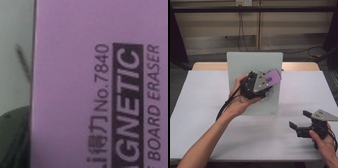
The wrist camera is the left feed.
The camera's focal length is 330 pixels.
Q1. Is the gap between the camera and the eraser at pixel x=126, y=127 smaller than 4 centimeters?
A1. No

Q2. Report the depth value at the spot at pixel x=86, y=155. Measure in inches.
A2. It's roughly 3.1 inches from the lens.

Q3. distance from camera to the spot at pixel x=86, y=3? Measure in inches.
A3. The depth is 3.4 inches.

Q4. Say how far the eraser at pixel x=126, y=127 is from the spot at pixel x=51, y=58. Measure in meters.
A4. 0.025 meters or so.

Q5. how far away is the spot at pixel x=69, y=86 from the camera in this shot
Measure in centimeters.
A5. That's 8.1 centimeters.

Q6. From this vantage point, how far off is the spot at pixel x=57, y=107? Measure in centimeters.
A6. The camera is 8.0 centimeters from the spot at pixel x=57, y=107.

